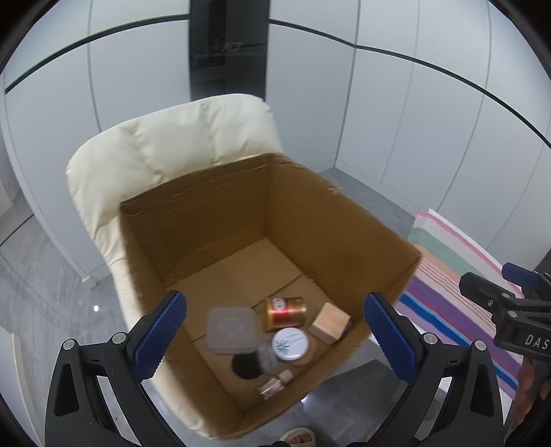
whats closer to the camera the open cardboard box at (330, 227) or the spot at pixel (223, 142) Should be the open cardboard box at (330, 227).
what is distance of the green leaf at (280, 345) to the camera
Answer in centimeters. Roughly 29.7 cm from the viewpoint.
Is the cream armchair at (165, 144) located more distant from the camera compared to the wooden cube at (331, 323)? Yes.
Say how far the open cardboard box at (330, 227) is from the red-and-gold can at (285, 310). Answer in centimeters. Estimated: 14.8 cm.
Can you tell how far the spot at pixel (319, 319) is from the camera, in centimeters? Estimated at 32.0 cm.
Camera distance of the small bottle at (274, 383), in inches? Around 10.3 in.
